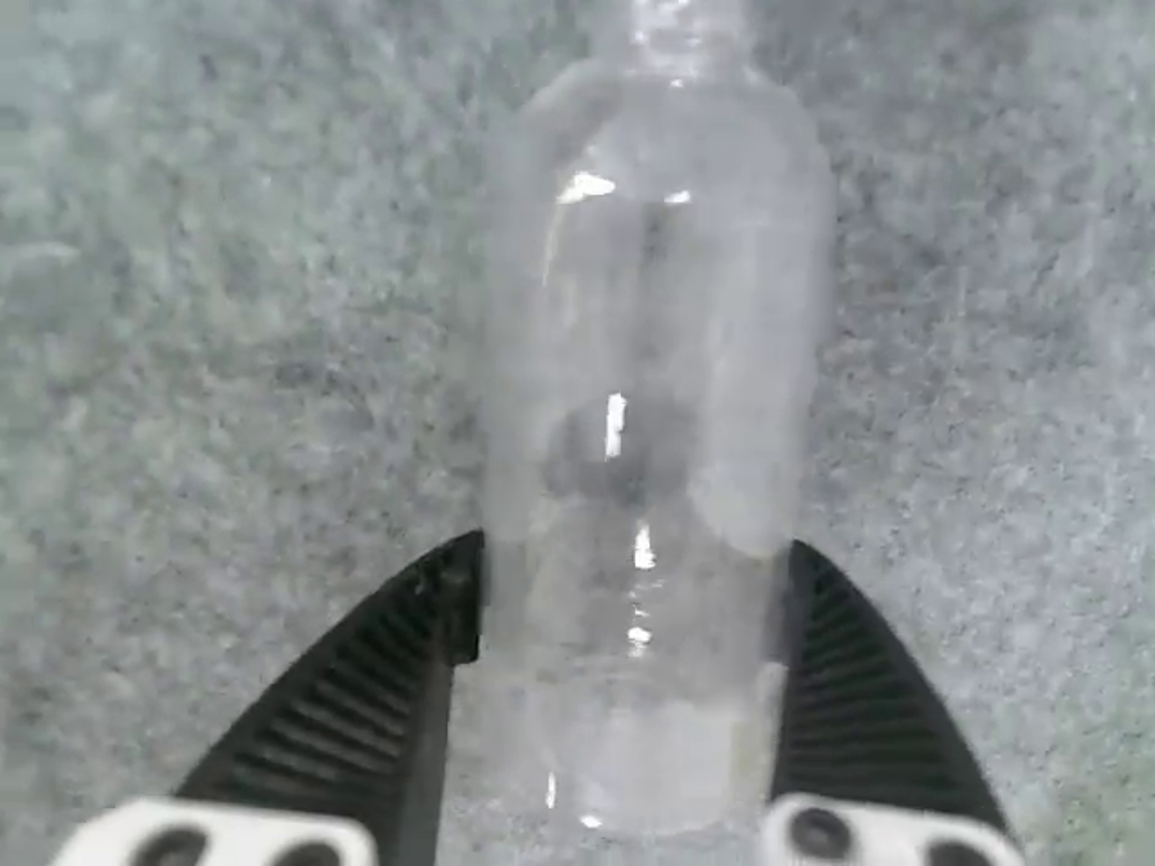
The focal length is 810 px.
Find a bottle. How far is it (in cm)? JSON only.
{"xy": [663, 226], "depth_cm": 11.3}
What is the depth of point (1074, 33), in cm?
12.7
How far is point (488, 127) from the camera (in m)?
0.12
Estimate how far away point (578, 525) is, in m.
0.13
